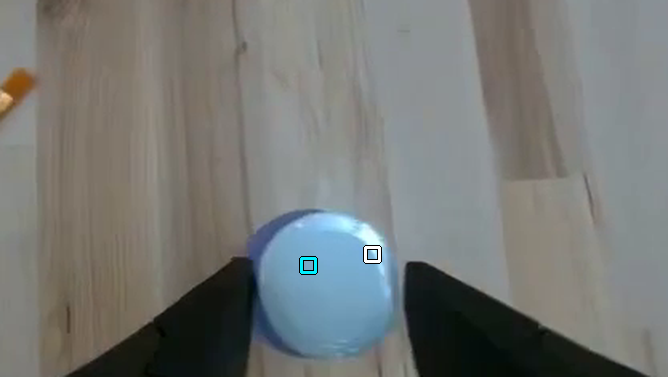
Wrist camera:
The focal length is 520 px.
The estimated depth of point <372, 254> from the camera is 9.8 centimetres.
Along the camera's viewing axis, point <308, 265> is 9.4 centimetres out.
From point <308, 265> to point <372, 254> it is 1.3 centimetres.
